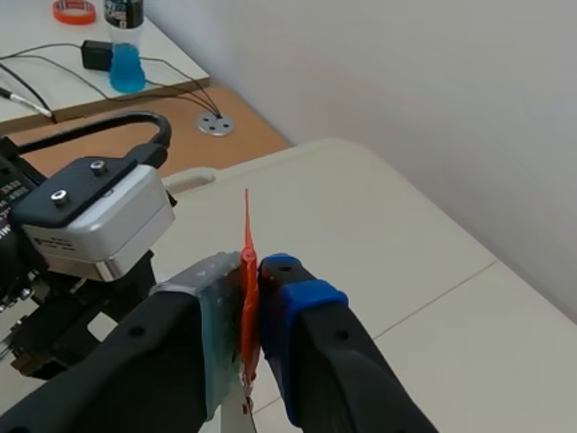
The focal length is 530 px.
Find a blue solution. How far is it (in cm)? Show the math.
Pixel: (127, 71)
Endpoints: (127, 44), (127, 92)
Size in the image = 92 - 44 = 48 px
Real size ≈ 9.3 cm
Distance from the camera = focal length * real size / size in the image = 530 * 9.3 / 48 = 102.7 cm
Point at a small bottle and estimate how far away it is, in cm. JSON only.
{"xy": [124, 0], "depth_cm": 93.0}
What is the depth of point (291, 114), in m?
1.033
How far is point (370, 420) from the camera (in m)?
0.069
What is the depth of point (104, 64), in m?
1.086
